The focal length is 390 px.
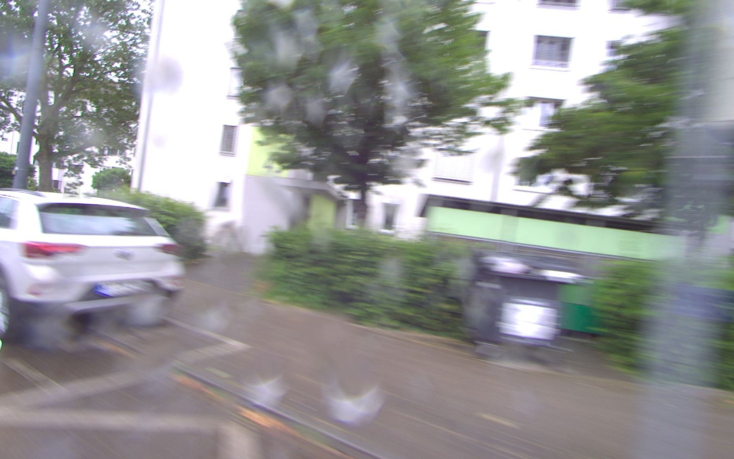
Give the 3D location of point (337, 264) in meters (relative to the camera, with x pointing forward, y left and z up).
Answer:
(6.77, 0.51, -0.59)

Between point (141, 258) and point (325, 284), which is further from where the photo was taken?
point (325, 284)

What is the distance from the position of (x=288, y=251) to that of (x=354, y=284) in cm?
178

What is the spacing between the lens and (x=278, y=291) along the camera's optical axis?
24.8ft

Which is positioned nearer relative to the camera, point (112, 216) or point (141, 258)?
point (141, 258)

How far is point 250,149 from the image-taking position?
16489mm

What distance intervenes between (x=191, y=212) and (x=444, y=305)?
29.6 feet

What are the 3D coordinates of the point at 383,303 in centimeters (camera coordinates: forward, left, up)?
(638, -26, -118)

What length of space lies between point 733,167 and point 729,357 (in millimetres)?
4214

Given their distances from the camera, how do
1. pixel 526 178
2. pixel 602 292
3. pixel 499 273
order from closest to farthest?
1. pixel 499 273
2. pixel 602 292
3. pixel 526 178

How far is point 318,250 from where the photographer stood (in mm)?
7386

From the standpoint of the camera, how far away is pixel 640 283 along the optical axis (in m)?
5.59

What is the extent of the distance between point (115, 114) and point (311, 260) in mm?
24402

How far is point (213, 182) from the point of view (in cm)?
1897

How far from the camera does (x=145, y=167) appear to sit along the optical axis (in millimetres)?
19341

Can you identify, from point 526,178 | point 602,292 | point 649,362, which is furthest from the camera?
point 526,178

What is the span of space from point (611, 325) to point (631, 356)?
2.57 ft

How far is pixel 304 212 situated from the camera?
18.3 meters

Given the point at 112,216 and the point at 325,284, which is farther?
the point at 325,284

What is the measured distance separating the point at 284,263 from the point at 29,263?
4.10 m

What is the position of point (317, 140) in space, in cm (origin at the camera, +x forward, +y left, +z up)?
(858, 109, 185)

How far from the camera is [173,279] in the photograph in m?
4.97

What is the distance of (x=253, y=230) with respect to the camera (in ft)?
53.7
